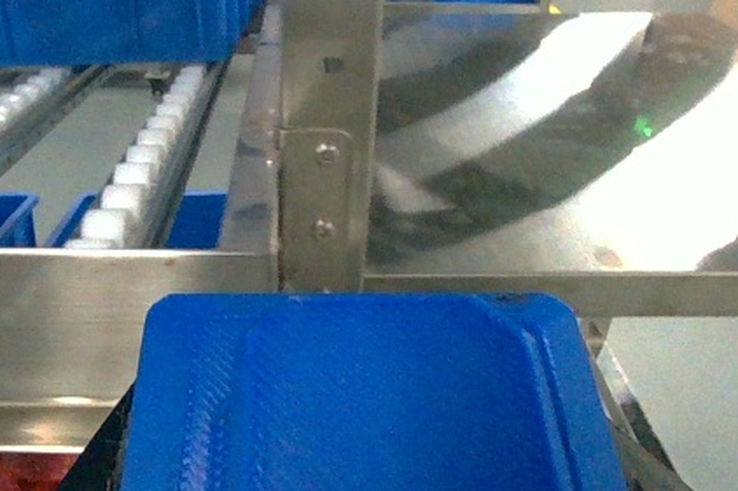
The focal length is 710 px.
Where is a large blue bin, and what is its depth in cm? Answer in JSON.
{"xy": [350, 462], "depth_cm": 6.4}
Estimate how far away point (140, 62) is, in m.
0.718
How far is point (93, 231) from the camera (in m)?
0.346
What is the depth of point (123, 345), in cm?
29.3
